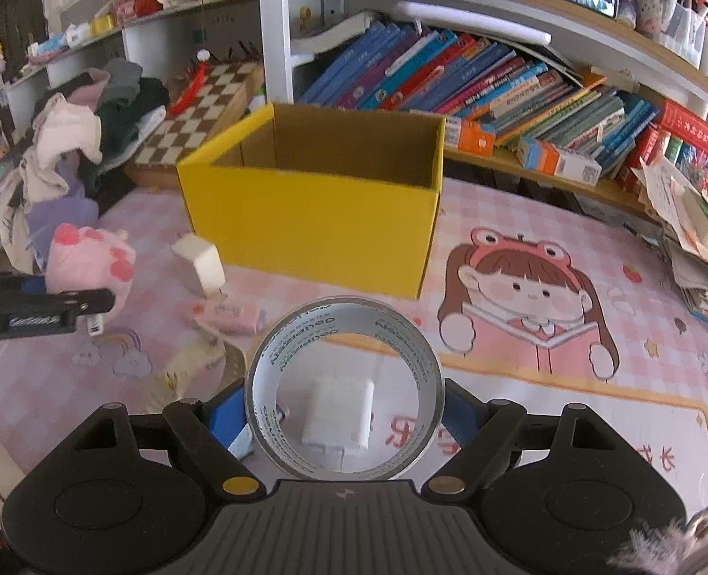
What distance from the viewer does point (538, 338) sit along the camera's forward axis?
30.3 cm

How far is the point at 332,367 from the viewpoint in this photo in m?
0.277

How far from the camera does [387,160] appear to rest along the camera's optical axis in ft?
1.492

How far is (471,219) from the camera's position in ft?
1.449

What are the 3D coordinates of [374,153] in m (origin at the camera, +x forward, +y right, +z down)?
(0.453, 0.029, -0.182)

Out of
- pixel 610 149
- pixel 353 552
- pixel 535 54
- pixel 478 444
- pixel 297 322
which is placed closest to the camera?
pixel 353 552

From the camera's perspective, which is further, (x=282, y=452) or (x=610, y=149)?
(x=610, y=149)

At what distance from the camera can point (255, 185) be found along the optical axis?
0.281 meters

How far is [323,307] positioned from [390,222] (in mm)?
161

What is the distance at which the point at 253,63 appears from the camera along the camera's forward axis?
52.2cm

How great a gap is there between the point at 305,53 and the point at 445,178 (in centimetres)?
31.0

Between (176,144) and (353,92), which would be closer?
(176,144)

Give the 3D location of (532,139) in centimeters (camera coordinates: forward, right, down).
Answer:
(49.5, 30.0, -24.9)

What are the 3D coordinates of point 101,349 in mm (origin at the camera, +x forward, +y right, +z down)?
(274, -246, 58)

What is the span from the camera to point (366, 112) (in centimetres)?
41.5

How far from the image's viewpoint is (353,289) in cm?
34.2

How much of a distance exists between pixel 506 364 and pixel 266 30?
1.817 ft

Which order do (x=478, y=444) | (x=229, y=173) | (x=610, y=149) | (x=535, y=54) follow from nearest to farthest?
(x=478, y=444), (x=229, y=173), (x=535, y=54), (x=610, y=149)

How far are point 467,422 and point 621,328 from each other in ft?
1.128

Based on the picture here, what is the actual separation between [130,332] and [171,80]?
71.1 cm

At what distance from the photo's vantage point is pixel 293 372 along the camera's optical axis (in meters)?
0.272

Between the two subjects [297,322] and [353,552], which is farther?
[297,322]

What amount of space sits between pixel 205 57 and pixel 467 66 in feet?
1.475
